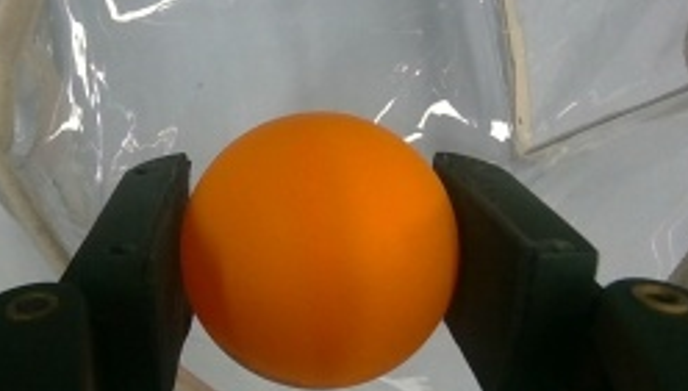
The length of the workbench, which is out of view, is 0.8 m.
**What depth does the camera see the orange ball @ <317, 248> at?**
Looks like 8.4cm.

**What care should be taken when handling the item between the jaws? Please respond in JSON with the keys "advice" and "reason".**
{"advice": "Maintain a steady, moderate grip on both sides and lower the item gently before releasing it.", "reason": "It could roll away if it is dropped or released abruptly."}

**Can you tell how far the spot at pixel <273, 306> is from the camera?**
Roughly 8.5cm from the viewpoint.

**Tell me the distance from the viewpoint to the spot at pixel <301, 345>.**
It's 8.6cm away.

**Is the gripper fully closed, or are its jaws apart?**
Jaws apart, around an object

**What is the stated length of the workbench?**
The stated length of the workbench is 0.8 m.

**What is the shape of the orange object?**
The orange object is spherical.

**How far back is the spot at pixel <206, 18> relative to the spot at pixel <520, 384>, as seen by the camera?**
by 22.2cm

